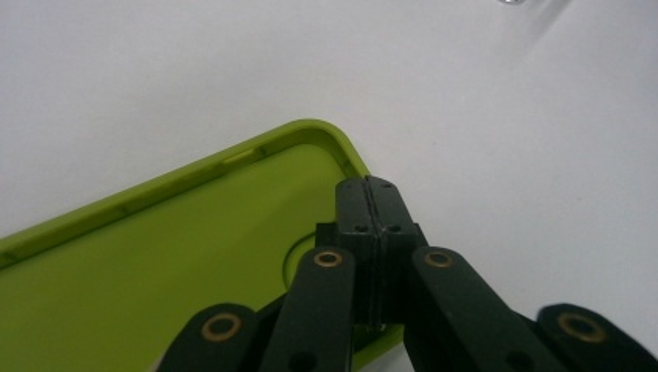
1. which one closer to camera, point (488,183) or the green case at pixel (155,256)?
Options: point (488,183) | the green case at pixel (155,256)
the green case at pixel (155,256)
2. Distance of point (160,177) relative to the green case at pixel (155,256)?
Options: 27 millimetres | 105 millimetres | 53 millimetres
27 millimetres
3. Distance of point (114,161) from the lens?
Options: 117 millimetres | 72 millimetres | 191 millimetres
117 millimetres
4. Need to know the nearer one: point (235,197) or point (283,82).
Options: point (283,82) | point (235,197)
point (235,197)
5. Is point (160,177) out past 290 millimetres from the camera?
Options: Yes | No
No
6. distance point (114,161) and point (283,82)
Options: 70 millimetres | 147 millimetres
70 millimetres
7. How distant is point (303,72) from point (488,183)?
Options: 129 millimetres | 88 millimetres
88 millimetres
